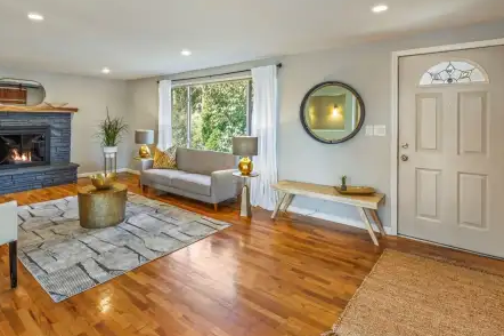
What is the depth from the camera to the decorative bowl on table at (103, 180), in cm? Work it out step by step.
Opposite edges: (90, 179), (116, 177)
Actual size parallel to the image plane ≈ 33.5 cm
Apparent size = √((116 − 90)² + (179 − 177)²) = 26 px
Focal length ≈ 290 px
Distance from the camera = focal length × actual size ÷ apparent size = 290 × 33.5 ÷ 26 = 373.7 cm
